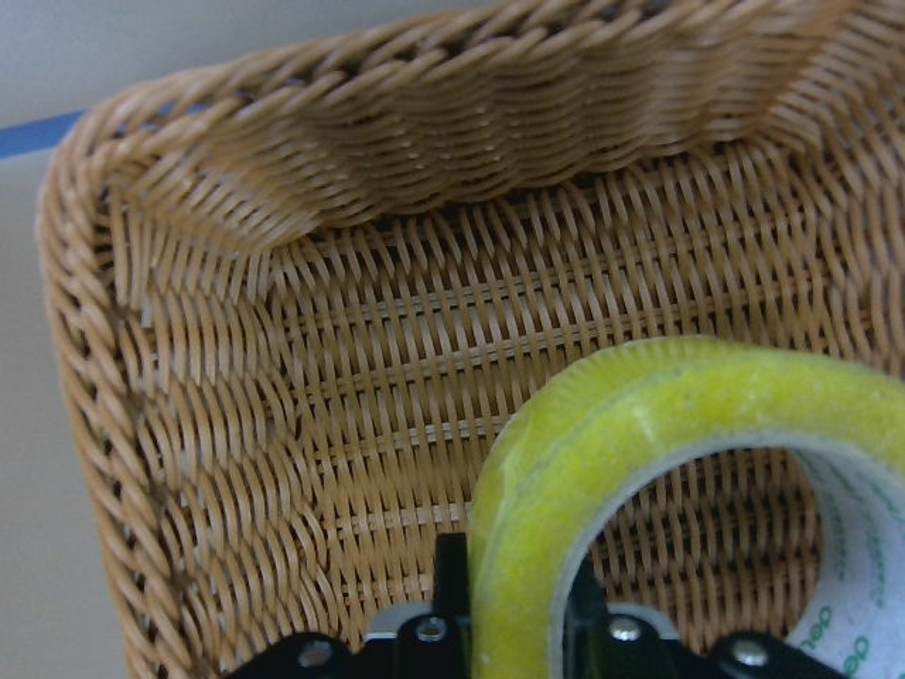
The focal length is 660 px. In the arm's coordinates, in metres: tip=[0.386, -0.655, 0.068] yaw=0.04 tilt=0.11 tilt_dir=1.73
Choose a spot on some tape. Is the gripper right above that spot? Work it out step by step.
Tape: pixel (639, 409)
Spot straight below the gripper: (507, 577)
Gap right in the image: about 0.027 m
Gap up in the image: about 0.044 m
Image right, in the arm's axes = (cos(yaw), sin(yaw)) = (cos(0.04), sin(0.04)) = (0.999, 0.040)
Image up, in the arm's axes = (-sin(yaw), cos(yaw)) = (-0.040, 0.999)
Move = gap right * image right + gap up * image up = 0.027 * (0.999, 0.040) + 0.044 * (-0.040, 0.999) = (0.025, 0.045) m
Target = tip + move = (0.386, -0.655) + (0.025, 0.045) = (0.411, -0.610) m
Distance to move = sqrt(0.025^2 + 0.045^2) = 0.051 m
Lined up (within 0.02 m)? 0.051 >= 0.02, so no
